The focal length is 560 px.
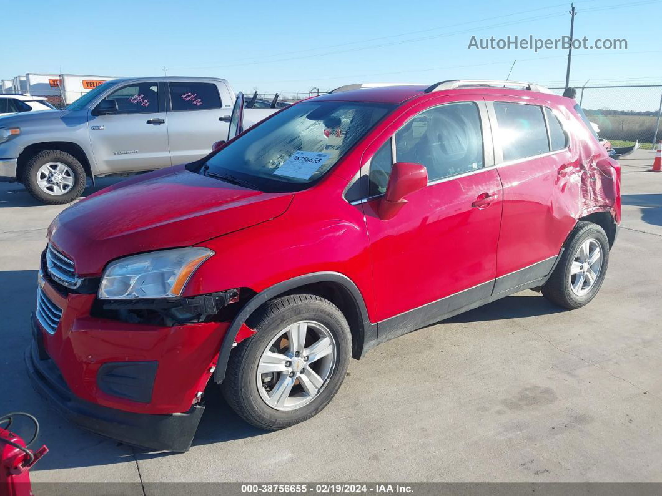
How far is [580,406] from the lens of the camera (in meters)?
3.34

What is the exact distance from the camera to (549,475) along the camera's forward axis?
2.75 meters

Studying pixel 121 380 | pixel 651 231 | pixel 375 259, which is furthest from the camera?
pixel 651 231

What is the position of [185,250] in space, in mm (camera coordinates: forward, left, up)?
(2619, 686, -12)

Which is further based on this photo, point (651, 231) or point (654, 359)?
point (651, 231)

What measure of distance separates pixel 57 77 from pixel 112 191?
144 feet

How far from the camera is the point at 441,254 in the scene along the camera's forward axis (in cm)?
346

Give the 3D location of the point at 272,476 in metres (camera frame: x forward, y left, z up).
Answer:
(2.72, 0.29, -1.12)

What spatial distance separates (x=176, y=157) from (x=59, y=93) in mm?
38063

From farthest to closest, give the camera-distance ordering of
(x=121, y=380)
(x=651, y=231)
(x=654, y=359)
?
(x=651, y=231) > (x=654, y=359) > (x=121, y=380)

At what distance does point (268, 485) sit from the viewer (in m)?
2.67

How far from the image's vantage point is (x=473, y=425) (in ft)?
10.3

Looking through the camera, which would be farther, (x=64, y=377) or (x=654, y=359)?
(x=654, y=359)

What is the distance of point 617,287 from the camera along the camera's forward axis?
532 cm

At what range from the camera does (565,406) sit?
3336 mm

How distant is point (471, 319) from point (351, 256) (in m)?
1.94

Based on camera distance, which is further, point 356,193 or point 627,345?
point 627,345

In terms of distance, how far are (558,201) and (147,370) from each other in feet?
10.3

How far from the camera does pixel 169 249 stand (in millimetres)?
2629

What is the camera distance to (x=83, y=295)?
265 cm

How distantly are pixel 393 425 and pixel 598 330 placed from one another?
7.16ft

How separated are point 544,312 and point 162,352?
3391 mm

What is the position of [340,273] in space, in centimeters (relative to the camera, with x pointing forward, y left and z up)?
(298, -5, -14)
